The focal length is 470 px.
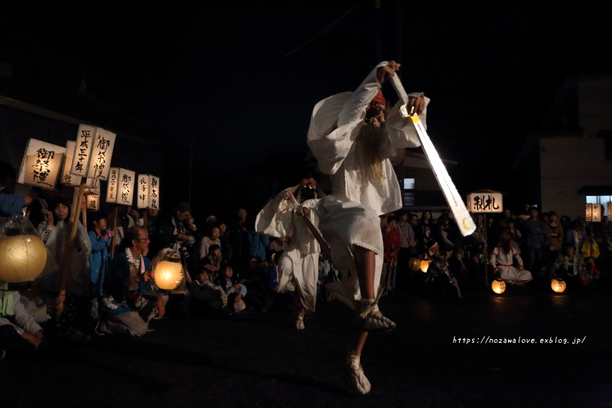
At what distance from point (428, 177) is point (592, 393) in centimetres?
2039

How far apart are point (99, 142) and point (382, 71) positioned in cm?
426

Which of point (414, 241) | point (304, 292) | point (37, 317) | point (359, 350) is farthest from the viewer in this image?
point (414, 241)

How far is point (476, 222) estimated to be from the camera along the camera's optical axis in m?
12.4

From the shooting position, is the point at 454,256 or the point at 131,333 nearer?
the point at 131,333

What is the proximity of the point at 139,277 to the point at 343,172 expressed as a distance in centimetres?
283

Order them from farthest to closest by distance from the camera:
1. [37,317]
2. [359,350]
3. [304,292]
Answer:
[304,292], [37,317], [359,350]

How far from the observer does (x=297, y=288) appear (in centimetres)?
607

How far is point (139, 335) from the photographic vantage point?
5074 millimetres

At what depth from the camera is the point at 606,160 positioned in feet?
57.8

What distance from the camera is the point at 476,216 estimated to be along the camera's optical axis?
13.3 m

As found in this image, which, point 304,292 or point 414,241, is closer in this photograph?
point 304,292

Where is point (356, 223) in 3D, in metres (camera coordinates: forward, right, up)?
(3.07, 0.33, -0.13)

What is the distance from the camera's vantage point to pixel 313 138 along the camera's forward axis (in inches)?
126

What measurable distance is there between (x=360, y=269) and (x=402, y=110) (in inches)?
43.8

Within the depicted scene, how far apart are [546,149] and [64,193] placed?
54.9 ft

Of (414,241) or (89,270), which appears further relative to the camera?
(414,241)

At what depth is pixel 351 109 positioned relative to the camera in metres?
3.05

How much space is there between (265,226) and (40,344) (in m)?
2.65

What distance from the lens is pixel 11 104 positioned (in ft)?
34.7

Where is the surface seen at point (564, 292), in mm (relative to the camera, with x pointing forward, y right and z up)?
(9719, 5337, -1819)

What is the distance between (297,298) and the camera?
19.4ft

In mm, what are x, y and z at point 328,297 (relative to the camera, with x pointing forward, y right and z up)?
(8438, 405, -1675)
